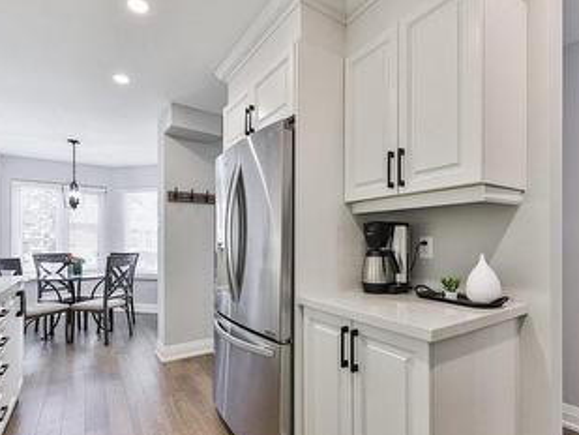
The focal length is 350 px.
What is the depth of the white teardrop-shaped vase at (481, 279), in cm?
136.8
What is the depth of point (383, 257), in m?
1.769
